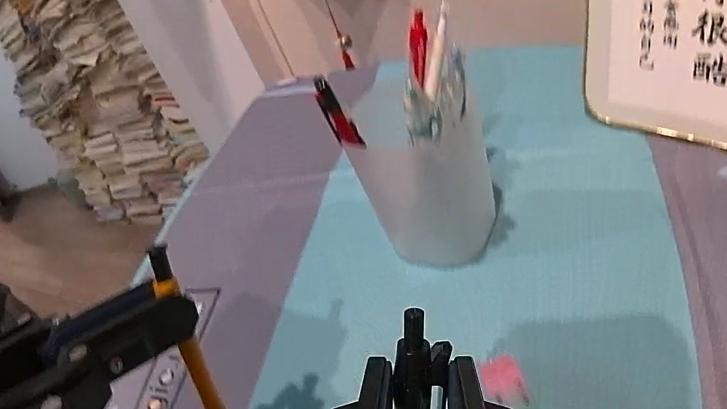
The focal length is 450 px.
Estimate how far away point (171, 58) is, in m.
0.680
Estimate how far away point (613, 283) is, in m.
0.235
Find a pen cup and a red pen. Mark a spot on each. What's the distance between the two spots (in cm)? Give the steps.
Pen cup: at (431, 192), depth ≈ 22.6 cm
Red pen: at (343, 126), depth ≈ 21.0 cm
Difference in the image plane ≈ 5.3 cm
Depth difference = 22.6 - 21.0 = 1.6 cm
Straight-line distance = √(difference in the image plane² + depth difference²) = √(5.3² + 1.6²) = 5.5 cm
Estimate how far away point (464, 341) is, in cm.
23.8
